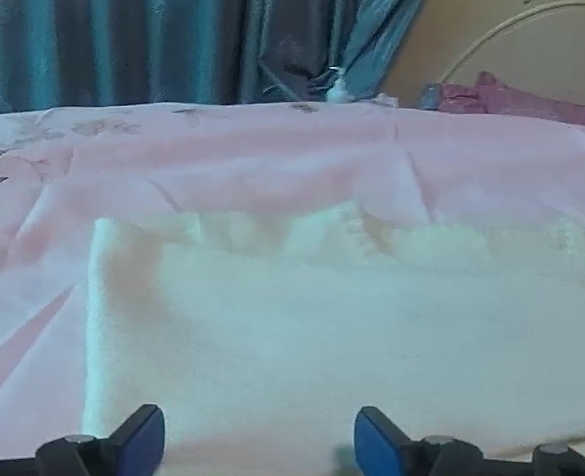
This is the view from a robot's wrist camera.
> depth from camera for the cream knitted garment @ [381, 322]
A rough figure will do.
232 mm, roughly.
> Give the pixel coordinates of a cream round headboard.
[571, 25]
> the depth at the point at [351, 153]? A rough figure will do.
Estimated at 380 mm.
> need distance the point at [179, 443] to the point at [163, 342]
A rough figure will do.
51 mm
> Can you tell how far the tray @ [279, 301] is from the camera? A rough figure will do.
I'd need a view that shows the tray, and this one doesn't.
